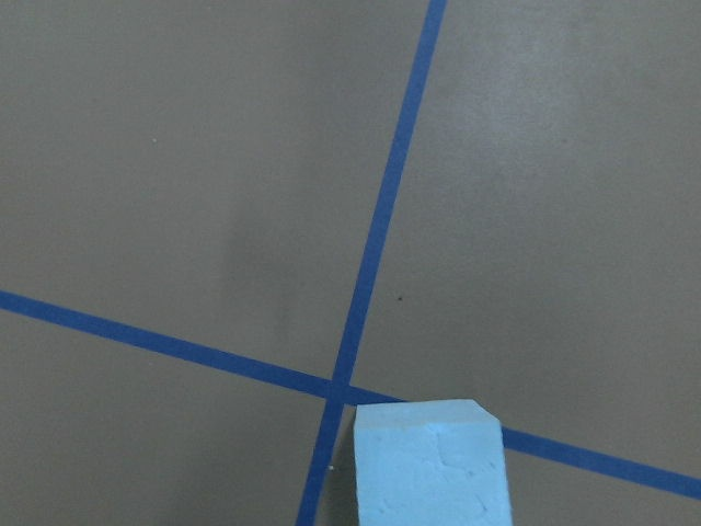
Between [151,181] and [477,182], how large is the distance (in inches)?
7.34

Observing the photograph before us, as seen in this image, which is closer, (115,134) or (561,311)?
(561,311)

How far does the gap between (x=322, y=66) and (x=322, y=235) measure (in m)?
0.101

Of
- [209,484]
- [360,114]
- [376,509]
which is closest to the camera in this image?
[376,509]

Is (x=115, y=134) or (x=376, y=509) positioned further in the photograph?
(x=115, y=134)

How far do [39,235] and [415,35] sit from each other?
9.77 inches

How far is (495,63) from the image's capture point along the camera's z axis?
0.290 metres

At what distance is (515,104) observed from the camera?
0.940ft

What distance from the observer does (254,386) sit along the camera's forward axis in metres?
0.274

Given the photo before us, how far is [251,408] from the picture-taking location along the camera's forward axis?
0.894 ft

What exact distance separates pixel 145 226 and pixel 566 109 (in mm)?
249

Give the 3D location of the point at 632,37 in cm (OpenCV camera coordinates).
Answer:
(16.1, -12.8, 28.7)

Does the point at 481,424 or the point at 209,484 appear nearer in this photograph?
the point at 481,424

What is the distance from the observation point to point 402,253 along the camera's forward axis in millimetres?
279

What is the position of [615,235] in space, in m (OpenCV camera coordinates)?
(0.143, -0.014, 0.273)

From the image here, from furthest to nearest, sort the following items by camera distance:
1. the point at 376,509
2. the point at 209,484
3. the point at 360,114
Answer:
the point at 360,114
the point at 209,484
the point at 376,509

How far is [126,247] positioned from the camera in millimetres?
289

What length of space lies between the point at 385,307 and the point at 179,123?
6.36 inches

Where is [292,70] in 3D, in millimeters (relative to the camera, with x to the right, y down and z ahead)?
(-34, -112, 297)

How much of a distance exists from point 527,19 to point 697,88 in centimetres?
10.2

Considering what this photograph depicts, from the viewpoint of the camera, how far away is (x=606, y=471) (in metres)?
0.258

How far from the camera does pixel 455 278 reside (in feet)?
0.904

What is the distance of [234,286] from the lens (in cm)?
28.2
